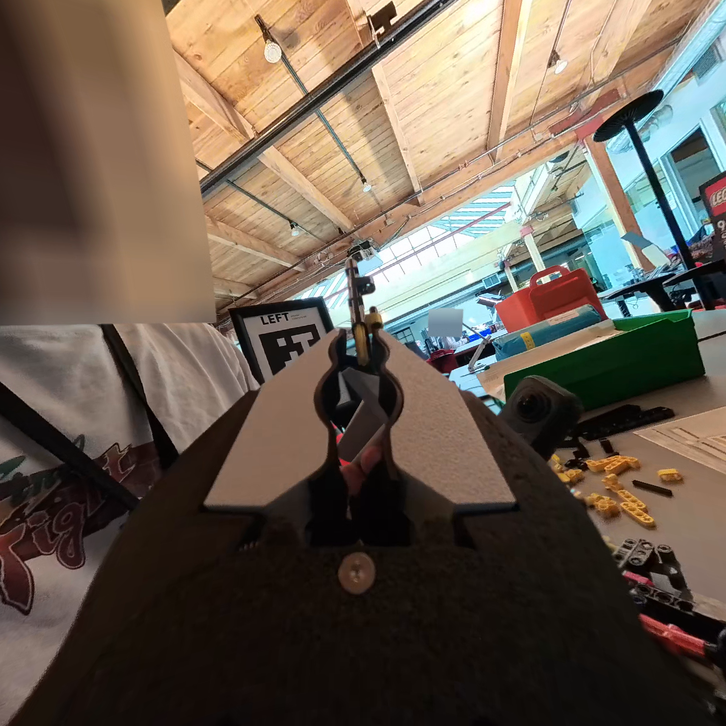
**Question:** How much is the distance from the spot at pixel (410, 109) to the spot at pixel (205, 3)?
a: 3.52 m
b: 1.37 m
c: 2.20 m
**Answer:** c: 2.20 m

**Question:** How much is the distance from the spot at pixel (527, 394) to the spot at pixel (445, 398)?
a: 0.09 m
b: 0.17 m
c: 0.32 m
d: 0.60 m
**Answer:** b: 0.17 m

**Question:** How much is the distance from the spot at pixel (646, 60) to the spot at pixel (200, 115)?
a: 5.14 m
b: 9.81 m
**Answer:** a: 5.14 m

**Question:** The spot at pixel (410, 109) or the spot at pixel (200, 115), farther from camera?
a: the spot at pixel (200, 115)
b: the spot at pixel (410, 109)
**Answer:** b: the spot at pixel (410, 109)

